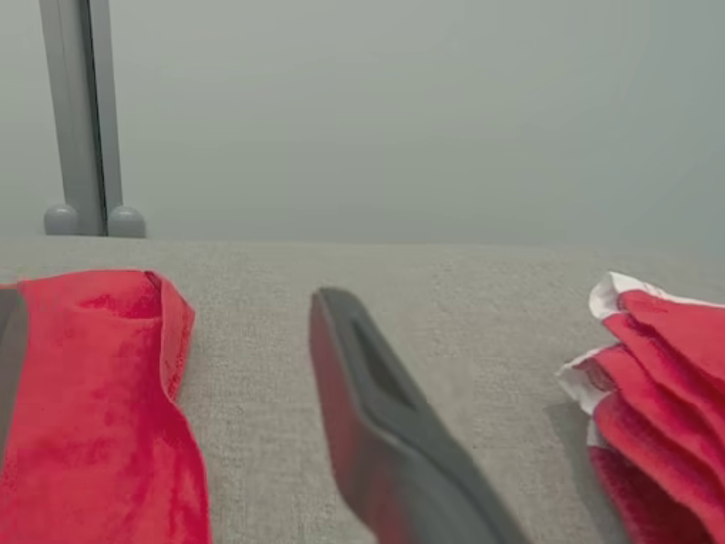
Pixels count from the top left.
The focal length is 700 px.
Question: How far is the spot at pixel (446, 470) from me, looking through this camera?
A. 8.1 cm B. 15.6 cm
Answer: A

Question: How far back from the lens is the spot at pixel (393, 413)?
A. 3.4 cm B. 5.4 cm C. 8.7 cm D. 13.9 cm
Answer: C

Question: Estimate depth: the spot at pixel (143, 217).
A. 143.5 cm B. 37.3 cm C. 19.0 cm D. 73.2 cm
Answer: D

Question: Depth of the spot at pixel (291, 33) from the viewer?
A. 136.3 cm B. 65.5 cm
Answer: B

